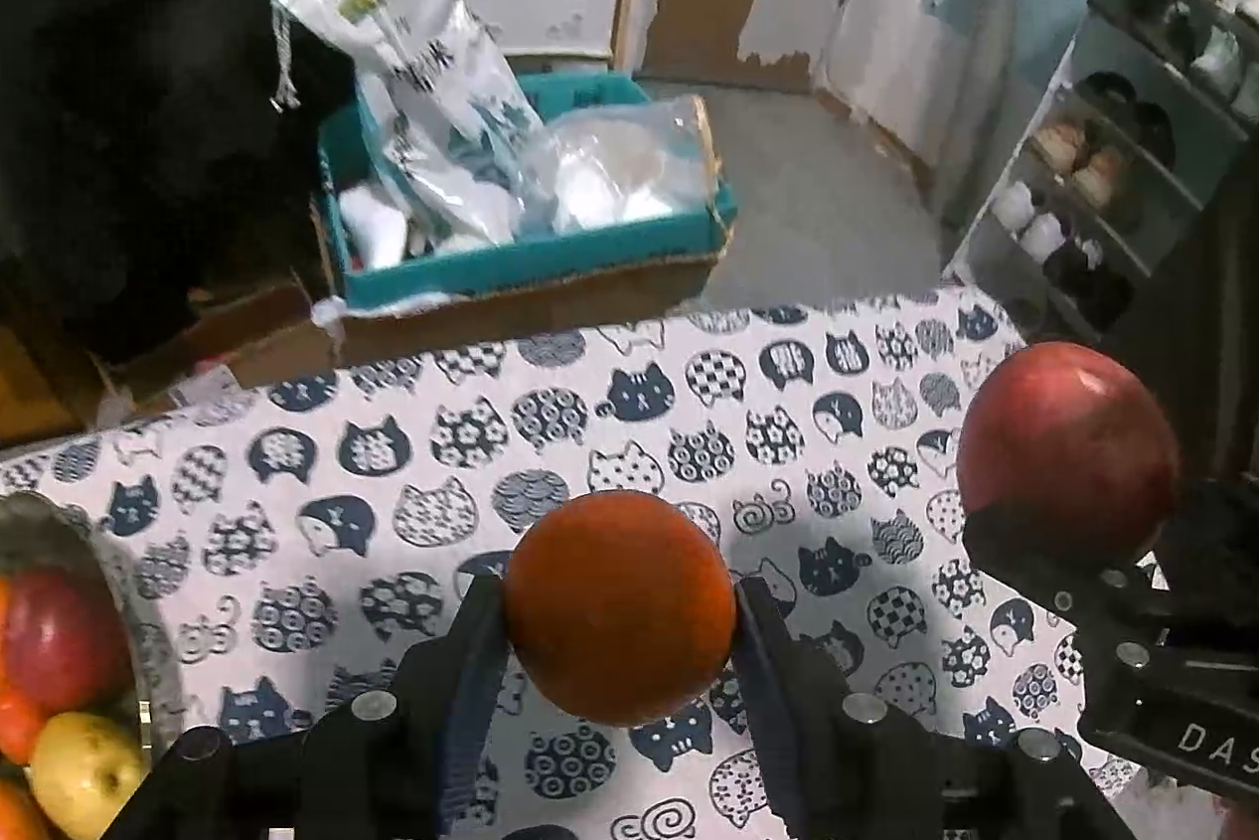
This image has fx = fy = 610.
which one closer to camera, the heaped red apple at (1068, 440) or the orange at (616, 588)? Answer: The orange
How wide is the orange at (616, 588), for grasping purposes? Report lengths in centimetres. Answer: 4.0cm
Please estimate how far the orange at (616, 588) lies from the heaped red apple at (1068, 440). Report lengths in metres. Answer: 0.117m
